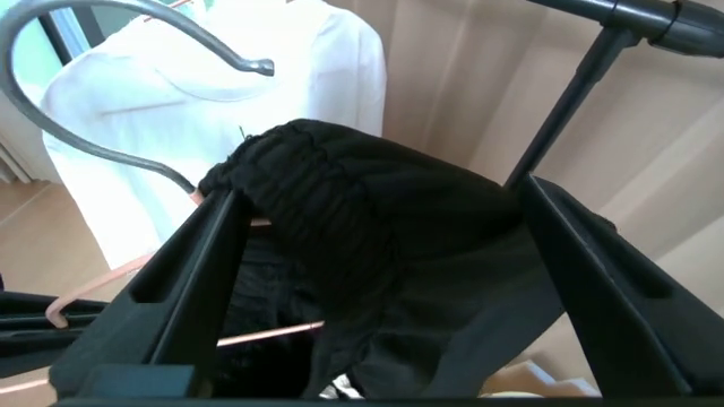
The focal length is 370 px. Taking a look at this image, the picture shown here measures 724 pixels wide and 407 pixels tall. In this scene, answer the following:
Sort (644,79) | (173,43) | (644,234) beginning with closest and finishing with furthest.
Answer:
1. (173,43)
2. (644,79)
3. (644,234)

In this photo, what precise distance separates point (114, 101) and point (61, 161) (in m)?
0.087

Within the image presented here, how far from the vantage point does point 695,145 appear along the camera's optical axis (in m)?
0.516

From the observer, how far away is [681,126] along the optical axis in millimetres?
506

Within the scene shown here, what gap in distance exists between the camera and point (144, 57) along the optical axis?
386 millimetres

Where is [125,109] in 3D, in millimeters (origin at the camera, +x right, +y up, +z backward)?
(-264, 102, -415)

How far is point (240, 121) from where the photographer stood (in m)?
0.527

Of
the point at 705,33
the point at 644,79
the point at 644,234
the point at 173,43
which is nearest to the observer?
the point at 705,33

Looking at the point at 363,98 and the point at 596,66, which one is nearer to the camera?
the point at 596,66

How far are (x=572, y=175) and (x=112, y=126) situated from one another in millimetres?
696

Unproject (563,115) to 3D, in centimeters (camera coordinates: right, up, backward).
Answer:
(19.6, 7.8, -34.4)

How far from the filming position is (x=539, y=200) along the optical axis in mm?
130

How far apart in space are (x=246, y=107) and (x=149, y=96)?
0.128 meters

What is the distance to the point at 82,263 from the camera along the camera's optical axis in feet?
4.262

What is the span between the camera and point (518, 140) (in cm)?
60.7

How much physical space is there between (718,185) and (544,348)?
2.350ft

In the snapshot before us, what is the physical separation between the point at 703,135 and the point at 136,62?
2.384 ft

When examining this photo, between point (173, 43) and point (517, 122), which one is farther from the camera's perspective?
point (517, 122)

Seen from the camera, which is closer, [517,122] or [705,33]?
[705,33]

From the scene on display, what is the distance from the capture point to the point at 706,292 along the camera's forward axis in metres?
0.702

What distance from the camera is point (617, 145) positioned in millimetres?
565

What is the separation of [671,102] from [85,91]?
0.733 metres

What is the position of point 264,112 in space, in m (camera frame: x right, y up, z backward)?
(-0.137, 0.128, -0.542)
